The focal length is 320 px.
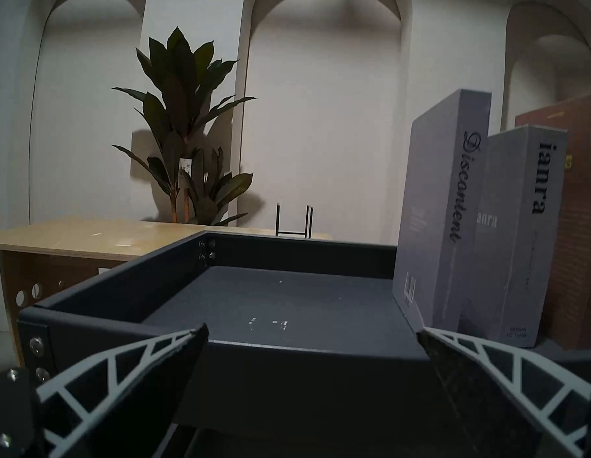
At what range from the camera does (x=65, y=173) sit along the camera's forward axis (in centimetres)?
173.5

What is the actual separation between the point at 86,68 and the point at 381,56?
160.8 cm

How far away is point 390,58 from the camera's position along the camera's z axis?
1586mm

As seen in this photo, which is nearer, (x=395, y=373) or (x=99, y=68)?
(x=395, y=373)

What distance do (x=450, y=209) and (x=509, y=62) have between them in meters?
1.897

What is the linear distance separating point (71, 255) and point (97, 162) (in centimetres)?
106.9

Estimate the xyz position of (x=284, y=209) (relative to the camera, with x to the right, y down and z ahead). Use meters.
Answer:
(-0.063, -0.106, 1.721)

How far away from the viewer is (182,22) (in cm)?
143.4

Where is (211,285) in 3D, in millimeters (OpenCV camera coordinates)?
(-116, 76, 436)

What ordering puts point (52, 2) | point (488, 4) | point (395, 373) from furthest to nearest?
point (52, 2) > point (488, 4) > point (395, 373)

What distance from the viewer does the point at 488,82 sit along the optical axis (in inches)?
55.30

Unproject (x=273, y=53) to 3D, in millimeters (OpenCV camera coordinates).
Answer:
(-122, -912, 1620)

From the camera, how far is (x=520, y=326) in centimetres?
28.7

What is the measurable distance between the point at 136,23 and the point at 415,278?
1.993 metres

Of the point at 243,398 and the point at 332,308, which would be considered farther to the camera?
the point at 332,308

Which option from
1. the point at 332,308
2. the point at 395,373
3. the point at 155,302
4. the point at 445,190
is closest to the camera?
the point at 395,373

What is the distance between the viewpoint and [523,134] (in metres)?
0.267

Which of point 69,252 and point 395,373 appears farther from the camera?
point 69,252

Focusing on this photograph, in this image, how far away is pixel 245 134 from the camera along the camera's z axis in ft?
5.523

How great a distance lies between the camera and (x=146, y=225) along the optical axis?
129.8cm

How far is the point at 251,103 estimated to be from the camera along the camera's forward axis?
5.447ft

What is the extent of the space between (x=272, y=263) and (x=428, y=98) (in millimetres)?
1318

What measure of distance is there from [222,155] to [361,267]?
112.0 cm
